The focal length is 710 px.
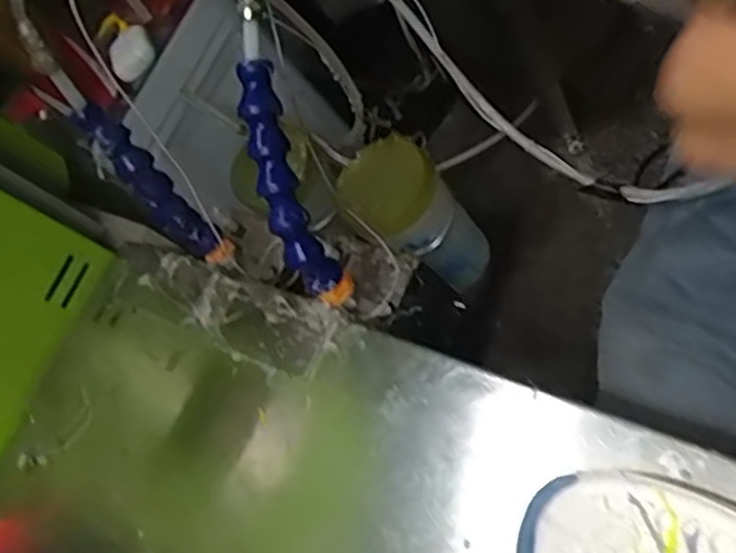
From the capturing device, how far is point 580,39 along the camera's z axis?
3.718 feet

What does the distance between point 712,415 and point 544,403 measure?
163 millimetres

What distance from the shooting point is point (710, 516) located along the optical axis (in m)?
0.29

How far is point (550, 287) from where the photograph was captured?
48.70 inches

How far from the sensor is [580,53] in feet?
3.80

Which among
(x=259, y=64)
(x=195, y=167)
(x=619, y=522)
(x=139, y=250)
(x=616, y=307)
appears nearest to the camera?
(x=619, y=522)

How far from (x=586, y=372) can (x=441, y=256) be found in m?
0.88

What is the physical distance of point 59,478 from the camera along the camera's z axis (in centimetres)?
53.0

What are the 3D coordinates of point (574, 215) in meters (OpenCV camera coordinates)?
(0.351, -0.104, 1.216)

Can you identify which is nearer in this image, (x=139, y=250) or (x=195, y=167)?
(x=139, y=250)

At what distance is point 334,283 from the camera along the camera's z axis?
1.402 feet

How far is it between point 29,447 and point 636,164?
38.67 inches

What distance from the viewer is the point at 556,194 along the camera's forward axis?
1183 mm

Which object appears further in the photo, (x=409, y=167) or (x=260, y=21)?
(x=409, y=167)

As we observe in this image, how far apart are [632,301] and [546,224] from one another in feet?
2.36

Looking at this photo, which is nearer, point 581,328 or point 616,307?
point 616,307

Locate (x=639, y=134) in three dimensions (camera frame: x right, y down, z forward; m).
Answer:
(0.449, -0.236, 1.184)

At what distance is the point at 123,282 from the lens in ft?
1.82

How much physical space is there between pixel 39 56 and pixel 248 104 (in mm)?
116

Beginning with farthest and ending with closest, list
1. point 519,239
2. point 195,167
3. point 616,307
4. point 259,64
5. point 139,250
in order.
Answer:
point 519,239
point 195,167
point 139,250
point 616,307
point 259,64

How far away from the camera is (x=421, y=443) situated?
374 millimetres

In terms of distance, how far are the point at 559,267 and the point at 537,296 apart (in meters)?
0.07

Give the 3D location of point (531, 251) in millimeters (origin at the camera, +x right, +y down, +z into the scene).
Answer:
(269, -41, 1176)
